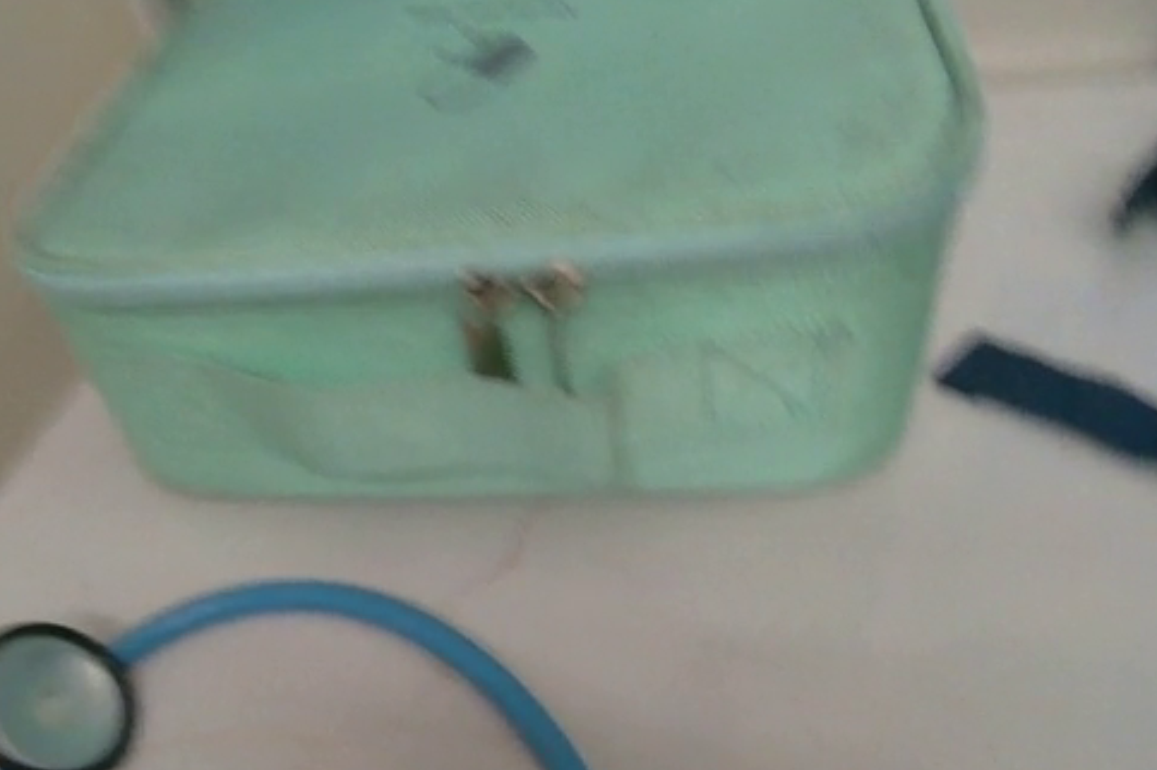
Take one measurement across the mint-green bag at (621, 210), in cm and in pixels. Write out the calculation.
Actual span ≈ 24.2 cm
Edge pixels: (29, 219), (955, 206)
Span in the image = √((955 - 29)² + (219 - 206)²) = 926 px
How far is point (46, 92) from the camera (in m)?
0.405
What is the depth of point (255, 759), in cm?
24.2
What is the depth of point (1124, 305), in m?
0.283
